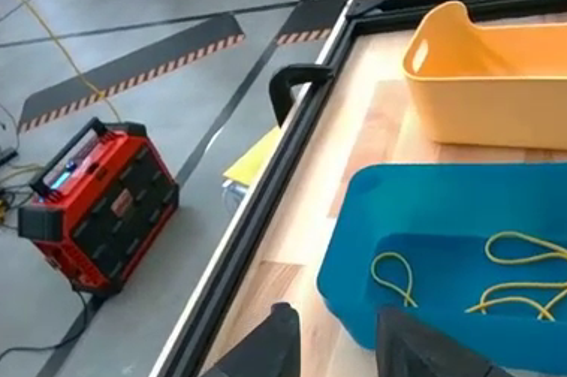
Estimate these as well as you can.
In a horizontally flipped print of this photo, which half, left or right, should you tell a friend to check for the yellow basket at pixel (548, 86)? left
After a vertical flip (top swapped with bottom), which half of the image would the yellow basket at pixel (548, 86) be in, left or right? right
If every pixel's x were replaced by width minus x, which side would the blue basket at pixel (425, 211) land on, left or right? left
